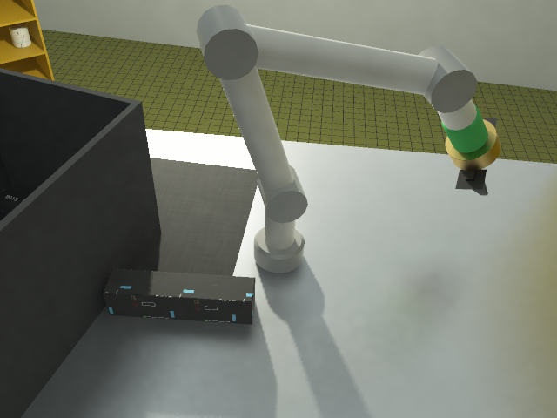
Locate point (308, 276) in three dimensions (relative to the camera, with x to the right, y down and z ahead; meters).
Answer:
(0.041, 0.092, 0.747)

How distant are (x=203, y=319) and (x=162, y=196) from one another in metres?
0.255

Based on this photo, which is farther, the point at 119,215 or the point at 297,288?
the point at 297,288

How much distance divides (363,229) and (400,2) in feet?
7.720

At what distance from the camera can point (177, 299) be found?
0.657 metres

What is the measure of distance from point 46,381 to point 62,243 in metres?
0.166

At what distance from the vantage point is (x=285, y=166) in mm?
651

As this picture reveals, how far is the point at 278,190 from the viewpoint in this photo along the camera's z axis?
25.99 inches

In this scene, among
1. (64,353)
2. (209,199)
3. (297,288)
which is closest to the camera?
(64,353)

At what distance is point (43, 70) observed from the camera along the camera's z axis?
2.352m

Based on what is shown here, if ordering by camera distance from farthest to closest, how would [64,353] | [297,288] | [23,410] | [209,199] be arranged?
1. [209,199]
2. [297,288]
3. [64,353]
4. [23,410]

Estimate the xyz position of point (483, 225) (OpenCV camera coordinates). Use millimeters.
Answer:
(314, 25, 837)

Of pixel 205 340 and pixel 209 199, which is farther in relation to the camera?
pixel 209 199

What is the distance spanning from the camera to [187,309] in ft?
2.197

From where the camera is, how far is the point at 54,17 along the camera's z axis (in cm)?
326.6

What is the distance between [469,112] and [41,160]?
1.899 feet

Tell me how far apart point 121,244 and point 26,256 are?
175mm

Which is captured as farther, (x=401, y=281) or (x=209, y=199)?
(x=209, y=199)

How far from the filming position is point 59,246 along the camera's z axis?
22.48 inches

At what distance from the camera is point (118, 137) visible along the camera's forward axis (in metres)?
0.625

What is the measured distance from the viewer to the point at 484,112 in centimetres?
279.1

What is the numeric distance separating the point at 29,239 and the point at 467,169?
0.521 meters

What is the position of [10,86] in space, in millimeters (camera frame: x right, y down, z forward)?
(-346, -158, 703)
